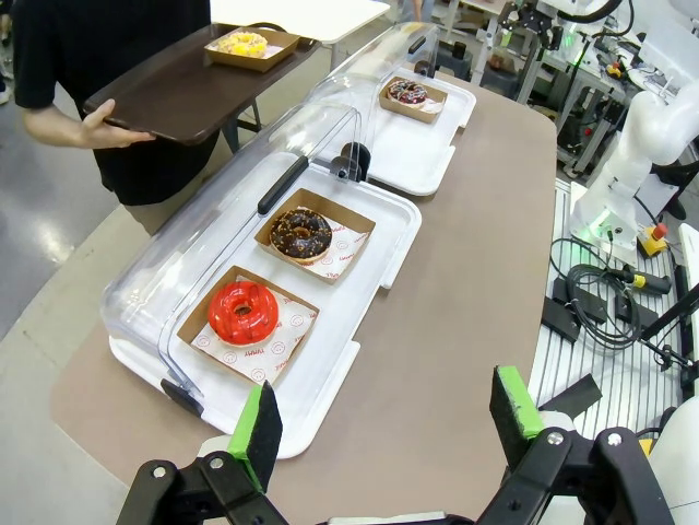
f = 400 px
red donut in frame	yes
